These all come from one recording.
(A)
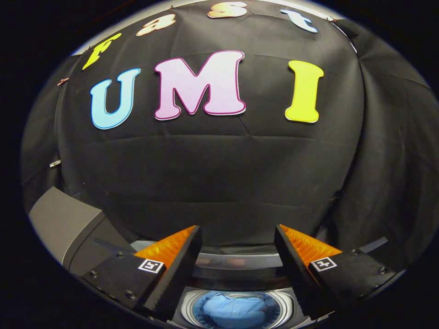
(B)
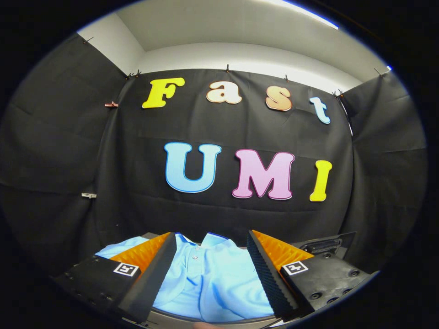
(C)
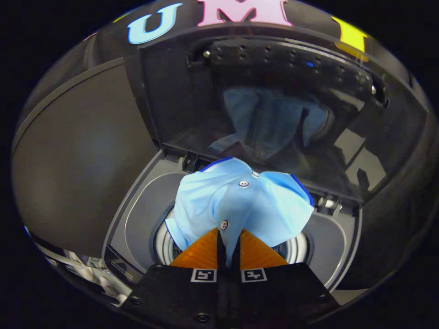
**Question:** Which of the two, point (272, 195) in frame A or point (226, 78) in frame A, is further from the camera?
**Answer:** point (272, 195) in frame A

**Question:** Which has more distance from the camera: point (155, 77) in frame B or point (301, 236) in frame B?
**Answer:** point (155, 77) in frame B

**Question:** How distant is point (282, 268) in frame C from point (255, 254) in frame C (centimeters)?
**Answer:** 3.0 centimeters

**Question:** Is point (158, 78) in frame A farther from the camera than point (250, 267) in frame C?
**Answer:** yes

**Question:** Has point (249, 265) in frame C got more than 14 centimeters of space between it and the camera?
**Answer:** no

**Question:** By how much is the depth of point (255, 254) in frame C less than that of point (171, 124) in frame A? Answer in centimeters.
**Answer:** 48.1 centimeters

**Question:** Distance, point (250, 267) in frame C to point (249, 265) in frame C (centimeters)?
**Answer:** 0.3 centimeters

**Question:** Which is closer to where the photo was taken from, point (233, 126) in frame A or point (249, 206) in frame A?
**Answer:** point (233, 126) in frame A

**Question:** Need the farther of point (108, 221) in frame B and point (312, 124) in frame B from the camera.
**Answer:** point (312, 124) in frame B

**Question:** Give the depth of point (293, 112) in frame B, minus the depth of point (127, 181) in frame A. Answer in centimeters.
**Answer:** 29.4 centimeters

